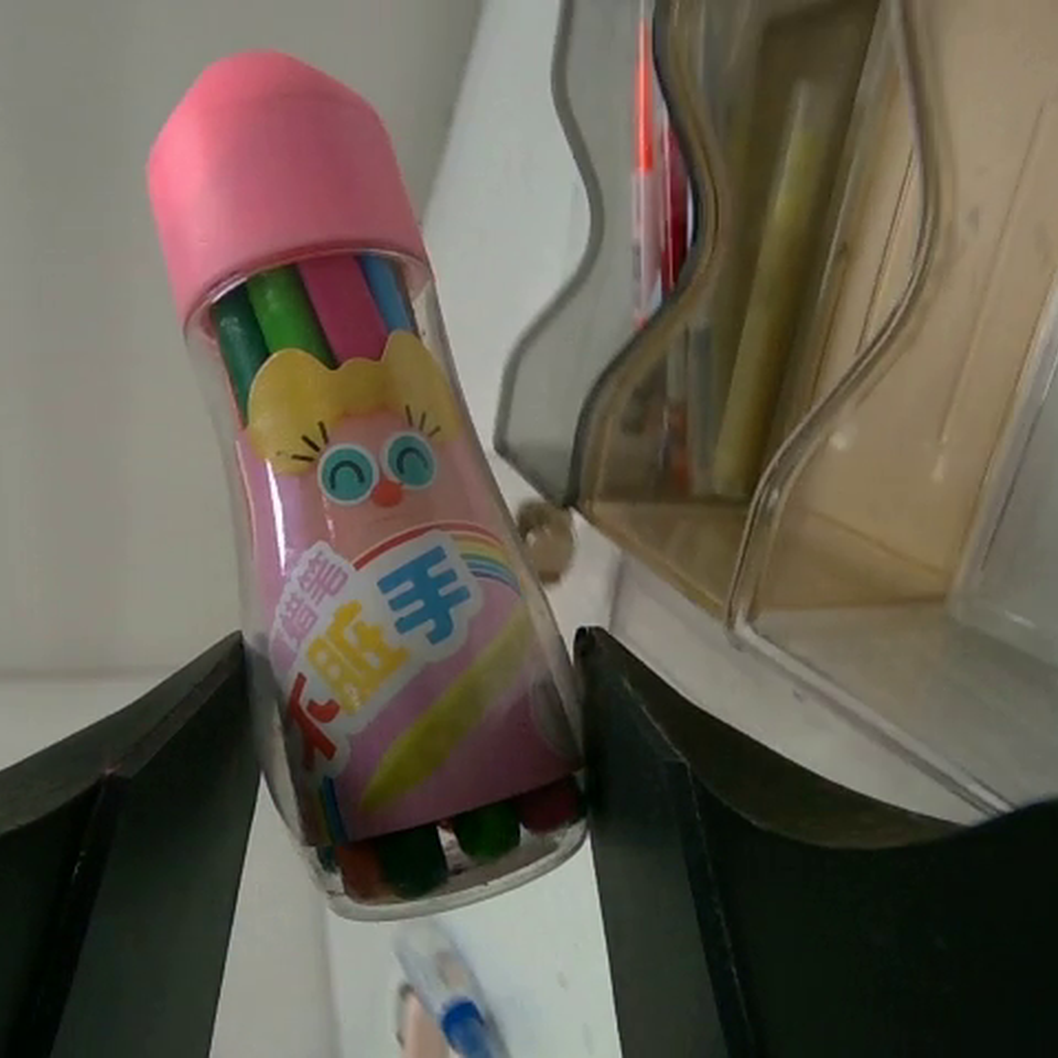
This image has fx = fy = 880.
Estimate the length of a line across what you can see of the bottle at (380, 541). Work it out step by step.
Actual size: about 12.7 cm
Edges: (283, 55), (453, 904)
Size in pixels = sqrt((453 - 283)^2 + (904 - 55)^2) = 866 px
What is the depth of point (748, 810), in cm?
7.3
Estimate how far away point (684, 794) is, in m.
0.080
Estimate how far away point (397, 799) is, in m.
0.113
